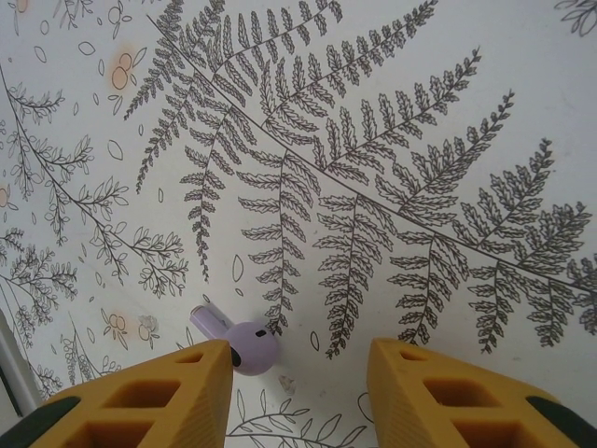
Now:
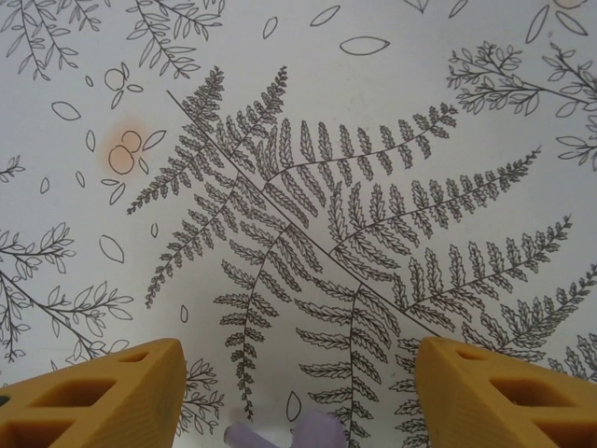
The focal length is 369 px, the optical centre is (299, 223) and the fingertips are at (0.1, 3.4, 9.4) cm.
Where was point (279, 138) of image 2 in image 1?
[222, 33]
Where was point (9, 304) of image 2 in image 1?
[58, 202]
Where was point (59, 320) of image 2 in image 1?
[85, 211]
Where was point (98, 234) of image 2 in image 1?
[107, 140]
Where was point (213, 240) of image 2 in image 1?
[178, 130]
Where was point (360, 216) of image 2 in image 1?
[285, 87]
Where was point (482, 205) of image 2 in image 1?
[390, 56]
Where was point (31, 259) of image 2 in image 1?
[69, 166]
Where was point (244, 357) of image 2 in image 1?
[201, 227]
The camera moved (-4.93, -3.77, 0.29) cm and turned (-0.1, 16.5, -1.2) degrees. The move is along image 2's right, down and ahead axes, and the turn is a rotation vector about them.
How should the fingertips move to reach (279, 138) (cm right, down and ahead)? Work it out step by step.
Same point in image 1: (222, 33)
Lens distortion: small
Without the rotation = (222, 33) rotated by (0.1, -16.5, 1.2) degrees = (105, 8)
Shift in x = 105 − 279 = -174 px
Pixels from centre = 105 − 299 = -194 px
Depth = (focal length × move right − pixels from centre × move ahead) ÷ shift = (369 × (-4.93) − (-194) × 0.29) ÷ (-174) = (-1819.17 − (-56.26)) ÷ (-174) = -1762.91 ÷ (-174) = 10.1 cm
Right of the camera = (x − centre x) × depth ÷ focal length = (279 − 299) × 10.1 ÷ 369 = -0.5 cm
Down from the camera = (y − centre y) × depth ÷ focal length = (138 − 223) × 10.1 ÷ 369 = -2.3 cm
From the fingertips = (right, down, depth) − fingertips = (-0.5, -2.3, 10.1) − (0.1, 3.4, 9.4) = (-0.6, -5.7, 0.7) cm
Between the fingers? no
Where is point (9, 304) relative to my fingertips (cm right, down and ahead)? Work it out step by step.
Same point in image 1: (58, 202)
Lens distortion: small
Without the rotation = (58, 202) rotated by (0.1, -16.5, 1.2) degrees = (-135, 187)
Shift in x = -135 − 9 = -144 px
Pixels from centre = -135 − 299 = -434 px
Depth = (focal length × move right − pixels from centre × move ahead) ÷ shift = (369 × (-4.93) − (-434) × 0.29) ÷ (-144) = (-1819.17 − (-125.86)) ÷ (-144) = -1693.31 ÷ (-144) = 11.8 cm
Right of the camera = (x − centre x) × depth ÷ focal length = (9 − 299) × 11.8 ÷ 369 = -9.3 cm
Down from the camera = (y − centre y) × depth ÷ focal length = (304 − 223) × 11.8 ÷ 369 = 2.6 cm
From the fingertips = (right, down, depth) − fingertips = (-9.3, 2.6, 11.8) − (0.1, 3.4, 9.4) = (-9.4, -0.8, 2.4) cm
Between the fingers? no
